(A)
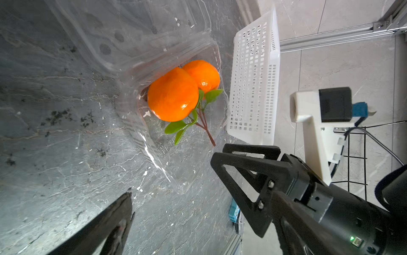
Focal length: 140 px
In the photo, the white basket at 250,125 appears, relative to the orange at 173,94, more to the right.
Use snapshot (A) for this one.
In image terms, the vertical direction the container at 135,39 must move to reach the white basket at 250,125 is down.
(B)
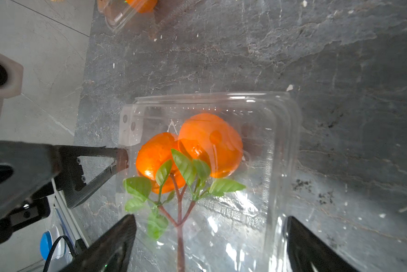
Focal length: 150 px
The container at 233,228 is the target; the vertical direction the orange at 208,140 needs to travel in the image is down.
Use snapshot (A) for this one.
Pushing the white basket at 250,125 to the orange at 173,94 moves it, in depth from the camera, closer
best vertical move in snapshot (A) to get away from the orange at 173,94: down
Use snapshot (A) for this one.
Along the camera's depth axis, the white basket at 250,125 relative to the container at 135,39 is farther.
